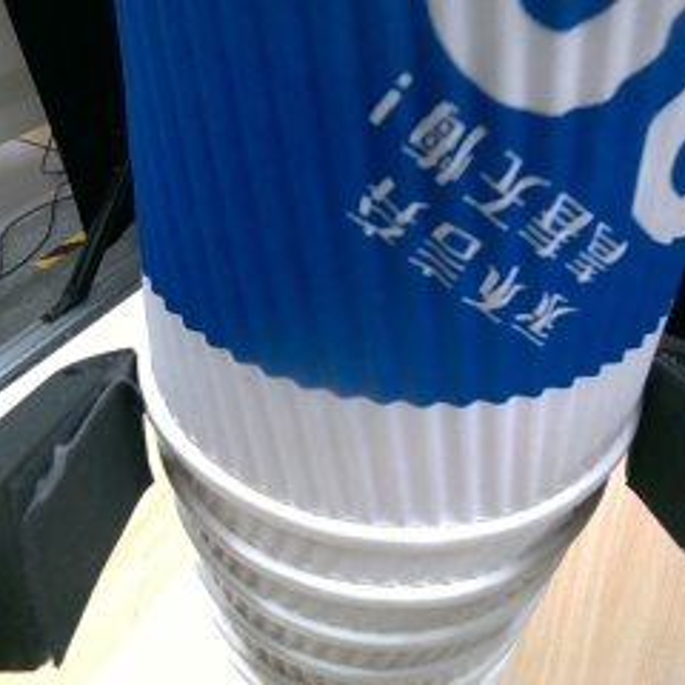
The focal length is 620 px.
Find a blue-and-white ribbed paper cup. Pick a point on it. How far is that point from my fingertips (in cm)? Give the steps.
Where the fingertips would meet: pixel (381, 384), depth ≈ 11.4 cm
Blue-and-white ribbed paper cup: pixel (426, 164), depth ≈ 4.8 cm
Forward = object depth - fingertip depth = 4.8 - 11.4 = -6.6 cm
Right of the fingertips ≈ -0.2 cm
Down from the fingertips ≈ -2.1 cm
Total distance = sqrt(forward^2 + right^2 + down^2) = sqrt((-6.6)^2 + (-0.2)^2 + (-2.1)^2) = 6.9 cm
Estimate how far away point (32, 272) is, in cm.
164.2
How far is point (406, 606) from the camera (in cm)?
7.6
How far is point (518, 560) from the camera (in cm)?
7.9
